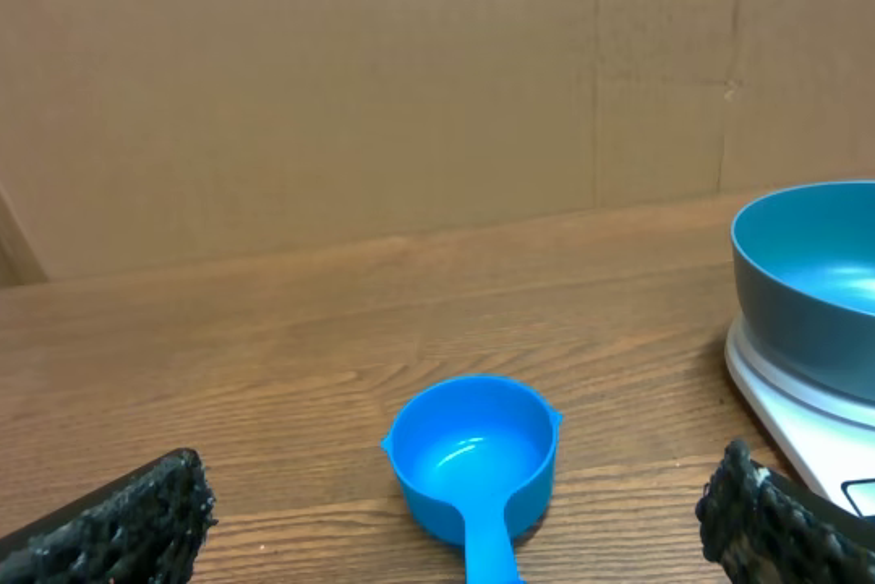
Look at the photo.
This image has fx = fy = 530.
Question: Camera view: the blue bowl at (859, 252) left or right of the gripper?
Answer: right

Question: How far forward along the tool axis does the blue bowl at (859, 252) sit relative to the gripper's fingertips? (Unit: centimetres) Leave out the unit.
Answer: 25.4

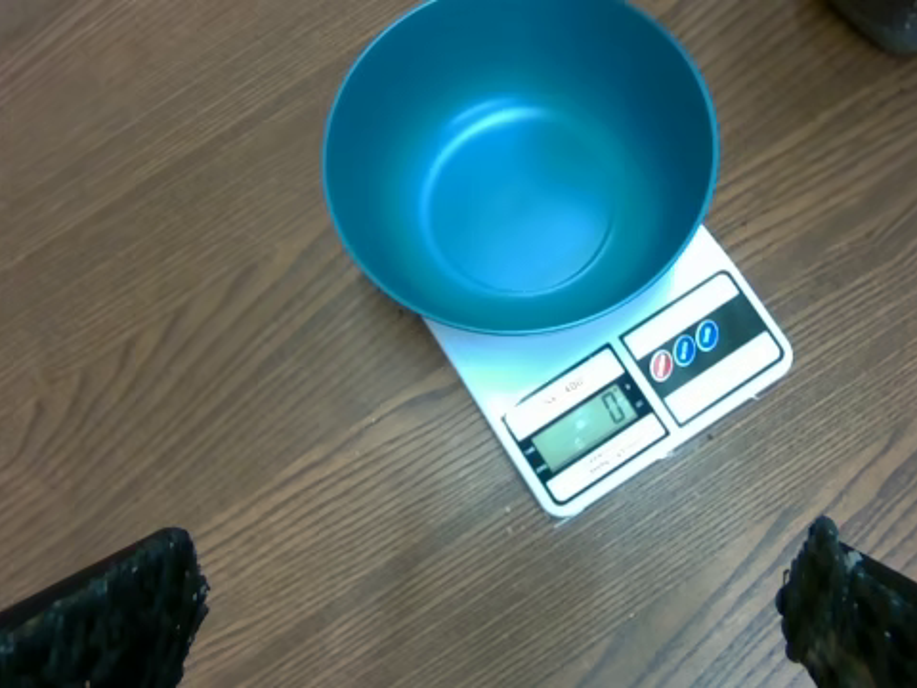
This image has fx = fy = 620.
Question: Camera view: the scale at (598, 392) left or right of the gripper?
Answer: right

Question: How far forward along the tool axis does the scale sit relative to the gripper's fingertips? (Unit: centimetres) Leave out the unit.
Answer: 20.4

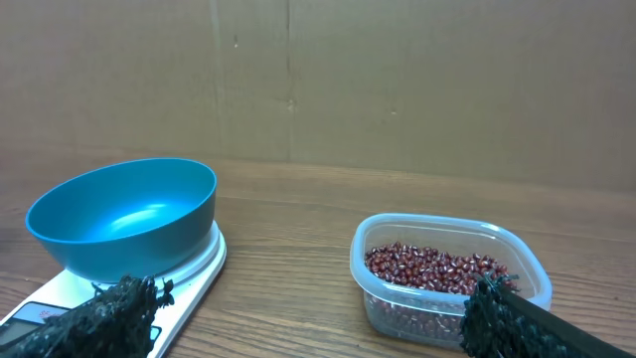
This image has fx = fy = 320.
Question: Camera view: the blue bowl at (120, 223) left or right of the gripper?
Answer: left

Question: How far forward along the tool axis does the blue bowl sit relative to the gripper's fingertips? (Unit: centimetres) Leave out the unit.
Answer: 24.6

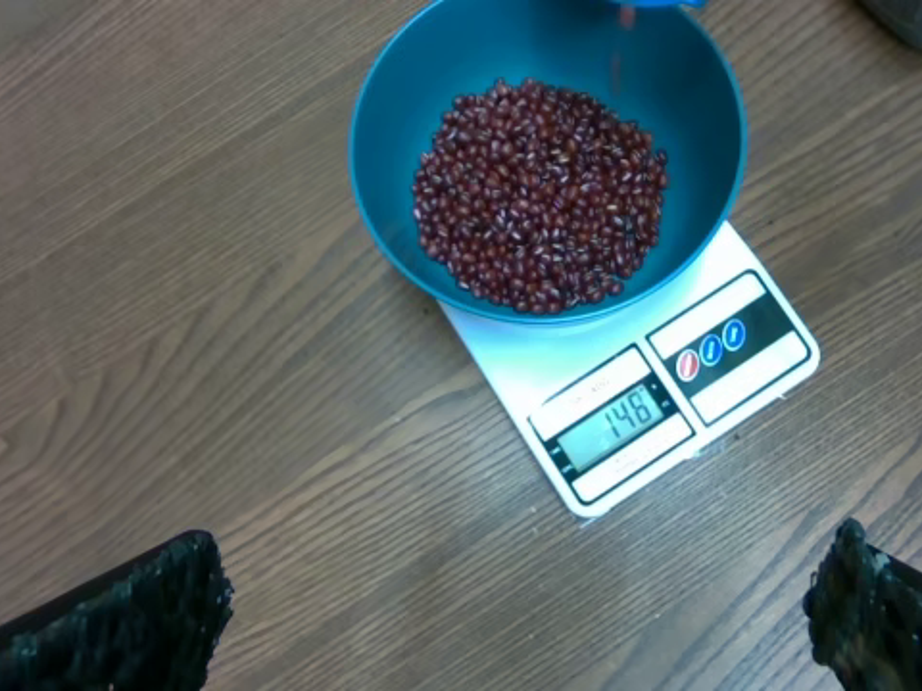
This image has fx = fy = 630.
Question: Camera view: the white scale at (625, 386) left or right of the gripper?
Answer: right

Question: How far forward along the tool axis does the white scale sit relative to the gripper's fingertips? (Unit: centimetres) Leave out the unit.
Answer: 20.7

